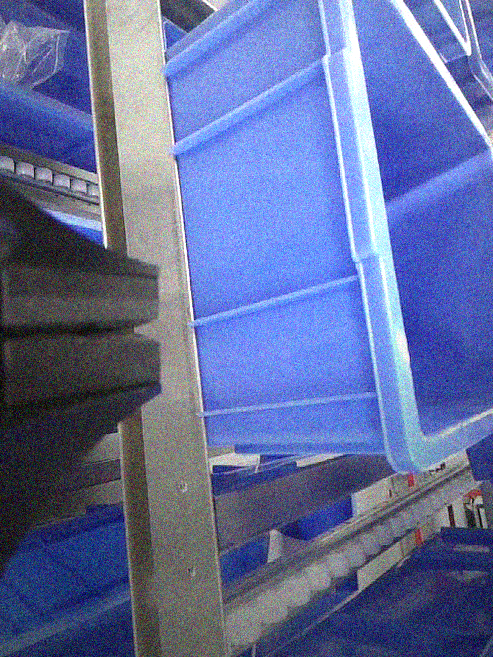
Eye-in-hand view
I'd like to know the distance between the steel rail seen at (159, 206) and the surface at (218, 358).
130 millimetres
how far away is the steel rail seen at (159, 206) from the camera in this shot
392 millimetres
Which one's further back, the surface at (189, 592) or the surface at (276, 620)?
the surface at (276, 620)
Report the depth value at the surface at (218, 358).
354 millimetres
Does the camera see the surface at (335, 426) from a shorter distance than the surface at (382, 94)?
yes
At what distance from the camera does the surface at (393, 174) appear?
678 millimetres
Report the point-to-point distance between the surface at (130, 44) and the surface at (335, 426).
352 millimetres
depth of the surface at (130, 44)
423 millimetres
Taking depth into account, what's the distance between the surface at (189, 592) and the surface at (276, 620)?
101 millimetres
